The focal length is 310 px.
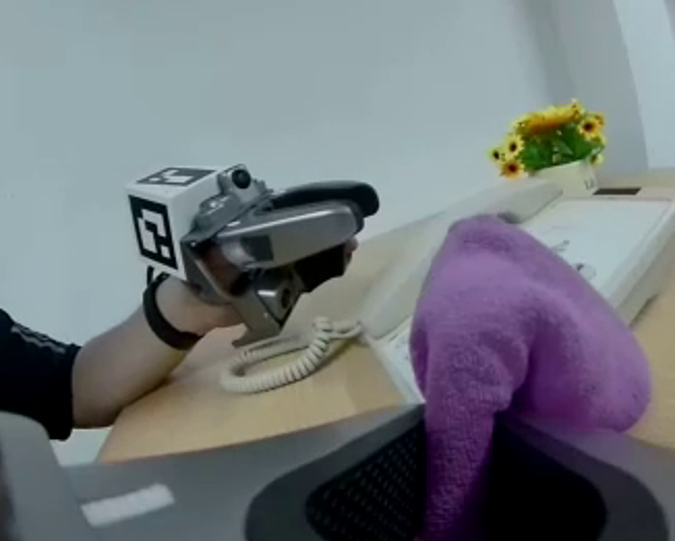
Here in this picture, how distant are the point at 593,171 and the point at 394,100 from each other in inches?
21.60

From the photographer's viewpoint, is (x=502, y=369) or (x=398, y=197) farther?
(x=398, y=197)

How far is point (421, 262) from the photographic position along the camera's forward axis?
0.680 feet

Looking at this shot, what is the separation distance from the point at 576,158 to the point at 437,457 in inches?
18.75

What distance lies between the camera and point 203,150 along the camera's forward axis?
0.72 metres

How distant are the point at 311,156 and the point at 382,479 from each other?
0.75 metres

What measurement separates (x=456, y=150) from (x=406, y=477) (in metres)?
0.87

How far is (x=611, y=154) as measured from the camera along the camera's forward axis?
29.84 inches

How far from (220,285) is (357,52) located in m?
0.74

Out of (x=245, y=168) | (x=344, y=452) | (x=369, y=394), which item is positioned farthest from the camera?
(x=245, y=168)

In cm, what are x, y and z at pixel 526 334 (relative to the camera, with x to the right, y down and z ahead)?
(5.9, 2.2, 8.7)

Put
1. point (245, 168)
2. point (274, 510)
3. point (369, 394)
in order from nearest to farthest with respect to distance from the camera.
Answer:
point (274, 510), point (369, 394), point (245, 168)

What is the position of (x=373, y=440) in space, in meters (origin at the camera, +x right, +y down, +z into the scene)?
(0.007, 0.045, 0.079)

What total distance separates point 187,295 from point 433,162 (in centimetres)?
71.0

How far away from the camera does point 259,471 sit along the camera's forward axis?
67 mm

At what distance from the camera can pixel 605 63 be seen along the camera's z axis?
0.65 meters

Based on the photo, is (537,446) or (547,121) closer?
(537,446)

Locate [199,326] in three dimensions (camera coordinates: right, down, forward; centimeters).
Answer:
(-13.1, 5.2, 31.0)

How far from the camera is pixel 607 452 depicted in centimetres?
5.0

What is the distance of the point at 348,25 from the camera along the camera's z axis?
705 millimetres

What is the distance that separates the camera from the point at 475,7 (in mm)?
727

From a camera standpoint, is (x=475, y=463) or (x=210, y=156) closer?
(x=475, y=463)

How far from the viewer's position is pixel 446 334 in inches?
3.67
